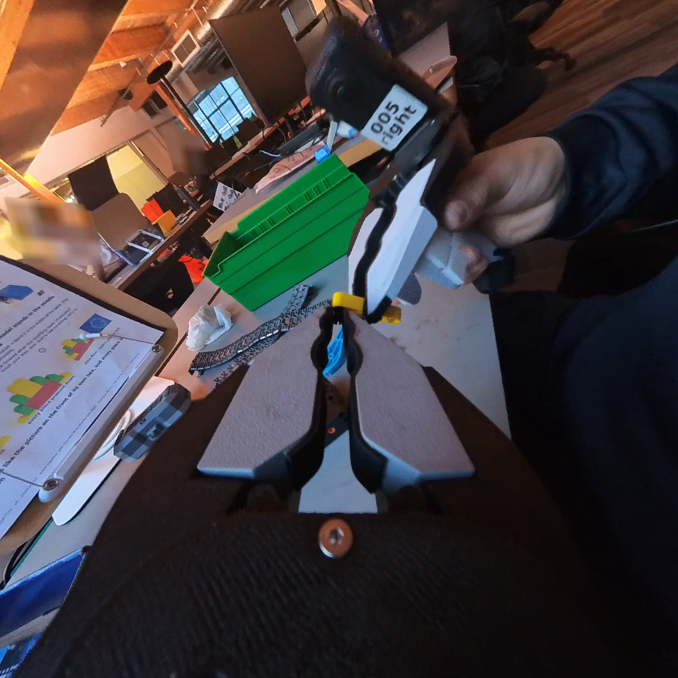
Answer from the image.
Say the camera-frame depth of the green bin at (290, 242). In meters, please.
Close to 0.443 m.
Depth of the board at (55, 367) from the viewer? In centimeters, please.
About 36.5 cm.
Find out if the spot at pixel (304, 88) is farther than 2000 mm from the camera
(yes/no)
no
